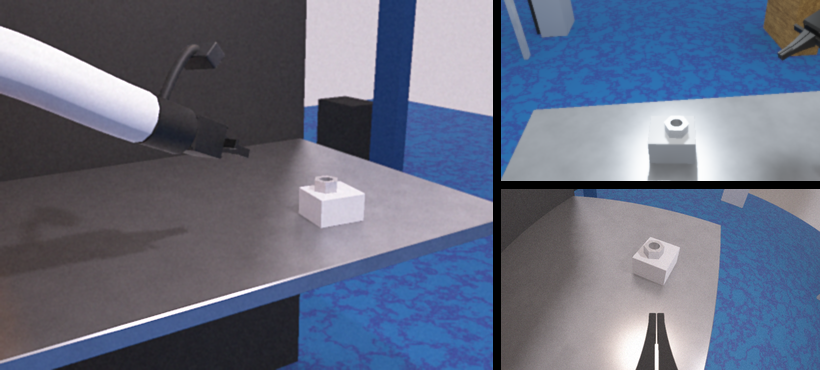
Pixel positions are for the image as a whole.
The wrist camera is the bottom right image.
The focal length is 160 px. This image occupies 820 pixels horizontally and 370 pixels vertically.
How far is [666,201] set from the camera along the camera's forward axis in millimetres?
2383

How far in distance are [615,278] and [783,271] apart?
2.076 m

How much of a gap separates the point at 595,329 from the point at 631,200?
2445 mm

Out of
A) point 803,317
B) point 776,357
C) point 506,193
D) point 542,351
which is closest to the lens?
point 542,351

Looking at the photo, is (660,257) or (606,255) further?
(606,255)

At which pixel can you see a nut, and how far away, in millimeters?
(653,252), 332 millimeters

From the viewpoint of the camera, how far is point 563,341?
10.14 inches

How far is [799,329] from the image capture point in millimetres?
1146

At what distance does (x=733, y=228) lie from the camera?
2091mm

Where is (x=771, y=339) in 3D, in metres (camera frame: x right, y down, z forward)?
(0.916, 0.486, 1.082)

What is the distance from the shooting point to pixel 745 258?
5.525ft

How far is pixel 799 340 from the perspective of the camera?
3.530 ft

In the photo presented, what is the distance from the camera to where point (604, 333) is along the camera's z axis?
0.282m

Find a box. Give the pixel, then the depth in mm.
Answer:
[655, 266], 333 mm

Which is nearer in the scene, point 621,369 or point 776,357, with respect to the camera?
point 621,369

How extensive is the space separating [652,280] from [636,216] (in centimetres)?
30.2

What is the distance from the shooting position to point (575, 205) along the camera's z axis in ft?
1.955

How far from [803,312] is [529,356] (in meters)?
2.095

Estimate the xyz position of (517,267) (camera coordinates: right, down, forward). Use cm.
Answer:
(-41.9, -3.8, 35.3)
